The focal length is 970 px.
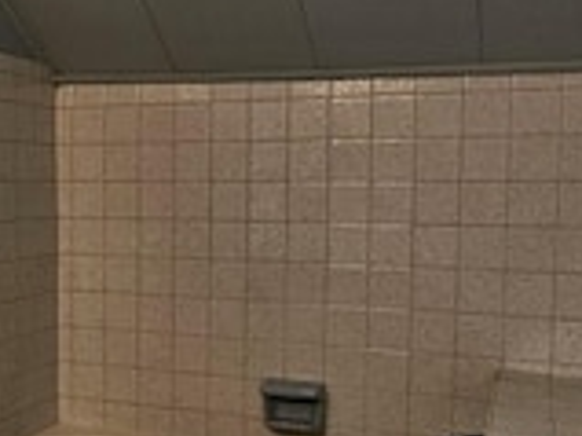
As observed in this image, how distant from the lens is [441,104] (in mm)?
2765

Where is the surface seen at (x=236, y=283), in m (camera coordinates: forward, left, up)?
(2.90, 0.18, -0.20)

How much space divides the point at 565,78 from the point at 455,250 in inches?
20.5

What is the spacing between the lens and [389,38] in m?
2.64

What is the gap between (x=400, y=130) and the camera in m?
2.79

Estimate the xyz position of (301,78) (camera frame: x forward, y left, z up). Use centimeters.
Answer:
(284, -1, 39)

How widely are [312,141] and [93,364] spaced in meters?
0.98

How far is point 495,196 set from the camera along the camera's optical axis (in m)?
2.75

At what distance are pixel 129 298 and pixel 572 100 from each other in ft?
4.43

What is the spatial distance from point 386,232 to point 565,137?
0.51m

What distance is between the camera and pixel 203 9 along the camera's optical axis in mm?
2592

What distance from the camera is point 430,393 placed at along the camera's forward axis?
2.79m

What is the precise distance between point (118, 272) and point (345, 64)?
0.92 metres

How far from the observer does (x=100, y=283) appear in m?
2.98

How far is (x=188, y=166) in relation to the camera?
2904 mm

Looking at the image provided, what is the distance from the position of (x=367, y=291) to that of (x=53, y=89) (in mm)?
1128

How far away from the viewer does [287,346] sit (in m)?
2.88

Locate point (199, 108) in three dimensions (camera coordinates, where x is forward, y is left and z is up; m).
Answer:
(2.89, 0.29, 0.33)
